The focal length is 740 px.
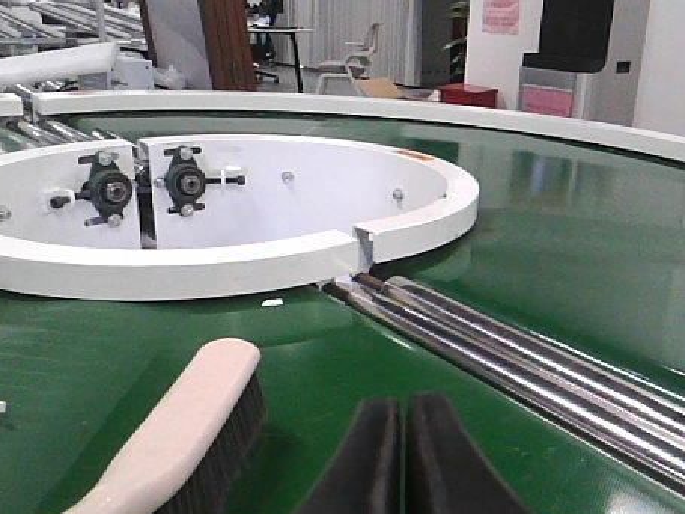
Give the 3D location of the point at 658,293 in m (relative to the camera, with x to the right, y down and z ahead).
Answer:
(0.298, 0.034, 0.684)

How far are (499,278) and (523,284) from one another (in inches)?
0.99

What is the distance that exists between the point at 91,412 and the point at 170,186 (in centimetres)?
68.6

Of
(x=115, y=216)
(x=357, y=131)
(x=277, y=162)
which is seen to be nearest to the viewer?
(x=115, y=216)

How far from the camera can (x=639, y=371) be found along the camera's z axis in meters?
0.537

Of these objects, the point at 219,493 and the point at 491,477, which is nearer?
the point at 491,477

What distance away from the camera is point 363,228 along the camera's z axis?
72.2cm

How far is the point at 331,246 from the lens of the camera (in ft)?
2.214

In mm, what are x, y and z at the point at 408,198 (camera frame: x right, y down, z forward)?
(94, -84, 1052)

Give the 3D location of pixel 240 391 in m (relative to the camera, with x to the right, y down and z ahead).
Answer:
(-0.054, 0.071, 0.398)

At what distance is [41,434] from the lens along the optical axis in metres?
0.456

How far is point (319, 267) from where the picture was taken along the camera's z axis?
67.0 centimetres

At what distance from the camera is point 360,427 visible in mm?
111

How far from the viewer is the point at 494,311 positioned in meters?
0.645

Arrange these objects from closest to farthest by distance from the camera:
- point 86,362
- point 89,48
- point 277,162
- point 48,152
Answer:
point 86,362, point 48,152, point 277,162, point 89,48

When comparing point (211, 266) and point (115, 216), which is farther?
point (115, 216)

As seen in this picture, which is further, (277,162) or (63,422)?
(277,162)

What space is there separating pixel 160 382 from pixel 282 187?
0.688m

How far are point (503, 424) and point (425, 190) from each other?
564 mm

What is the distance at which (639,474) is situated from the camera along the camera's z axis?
0.413 meters

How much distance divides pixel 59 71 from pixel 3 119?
471 mm

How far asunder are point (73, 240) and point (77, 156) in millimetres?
114

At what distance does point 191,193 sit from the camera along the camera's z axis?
113.7 centimetres
